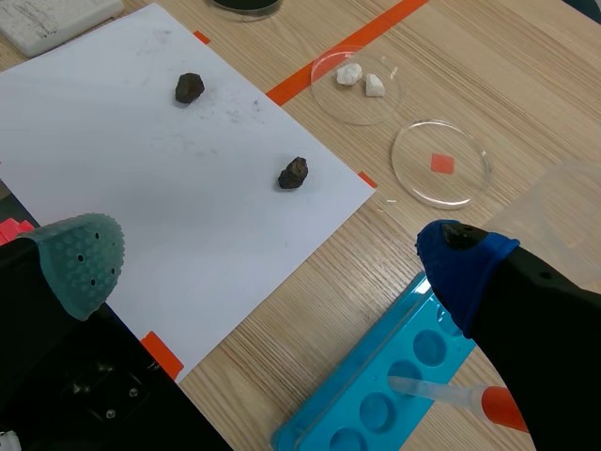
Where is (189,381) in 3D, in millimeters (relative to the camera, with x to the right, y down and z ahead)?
(-79, 106, 245)

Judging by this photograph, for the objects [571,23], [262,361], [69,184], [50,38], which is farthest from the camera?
[571,23]

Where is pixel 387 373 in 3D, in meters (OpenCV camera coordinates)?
(0.054, 0.100, 0.243)

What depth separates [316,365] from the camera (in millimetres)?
260

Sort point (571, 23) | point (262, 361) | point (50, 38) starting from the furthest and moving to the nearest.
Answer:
point (571, 23) > point (50, 38) > point (262, 361)

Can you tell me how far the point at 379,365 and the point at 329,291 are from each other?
6.6cm

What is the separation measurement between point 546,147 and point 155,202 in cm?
37.5

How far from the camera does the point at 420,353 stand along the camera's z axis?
0.258 meters

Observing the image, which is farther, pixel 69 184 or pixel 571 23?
pixel 571 23

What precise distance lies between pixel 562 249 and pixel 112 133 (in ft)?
1.331

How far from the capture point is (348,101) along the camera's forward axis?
356 mm

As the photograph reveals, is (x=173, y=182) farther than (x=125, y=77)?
No

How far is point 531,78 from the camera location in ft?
1.321

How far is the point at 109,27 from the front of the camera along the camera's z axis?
0.354m

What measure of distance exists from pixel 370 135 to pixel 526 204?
15.7cm

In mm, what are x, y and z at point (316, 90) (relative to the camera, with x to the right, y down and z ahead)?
(10, -129, 356)

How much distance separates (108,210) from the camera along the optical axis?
0.283m

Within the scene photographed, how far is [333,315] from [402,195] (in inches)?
4.81

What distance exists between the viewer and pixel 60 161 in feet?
0.963

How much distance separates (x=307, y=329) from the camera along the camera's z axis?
0.269m

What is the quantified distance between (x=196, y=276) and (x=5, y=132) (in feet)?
0.664

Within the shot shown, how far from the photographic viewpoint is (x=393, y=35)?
0.401 metres

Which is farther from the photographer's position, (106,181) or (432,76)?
(432,76)
